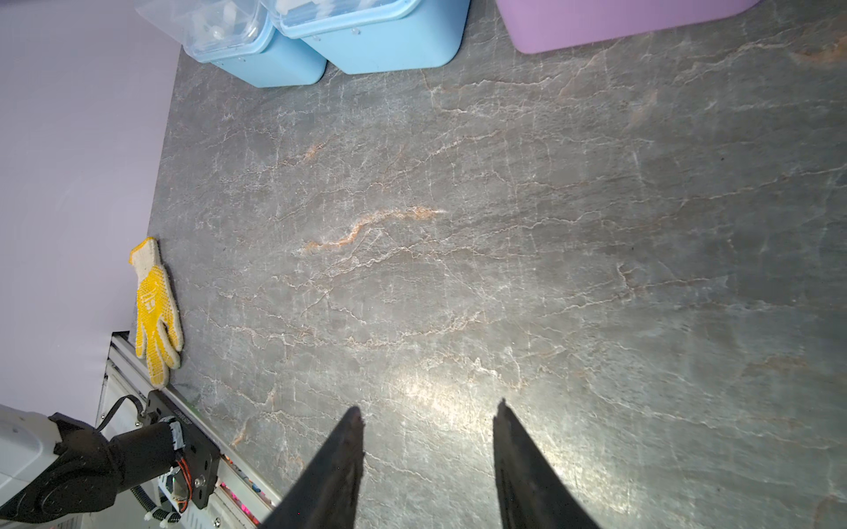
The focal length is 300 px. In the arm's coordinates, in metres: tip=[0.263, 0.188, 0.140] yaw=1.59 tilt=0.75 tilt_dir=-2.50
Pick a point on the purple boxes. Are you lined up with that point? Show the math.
Purple boxes: at (618, 18)
Spot straight below the gripper: (425, 427)
Offset right in the image ≈ 0.072 m
Offset up in the image ≈ 0.194 m
Image right, in the arm's axes = (cos(yaw), sin(yaw)) = (cos(1.59), sin(1.59)) = (-0.019, 1.000)
Image up, in the arm's axes = (-sin(yaw), cos(yaw)) = (-1.000, -0.019)
Move = offset right × image right + offset up × image up = 0.072 × (-0.019, 1.000) + 0.194 × (-1.000, -0.019) = (-0.195, 0.068) m
Target = tip + move = (0.263, 0.188) + (-0.195, 0.068) = (0.068, 0.256) m
Distance to move = √((-0.195)² + 0.068²) = 0.207 m
Lined up (within 0.02 m)? 0.207 ≥ 0.02, so no
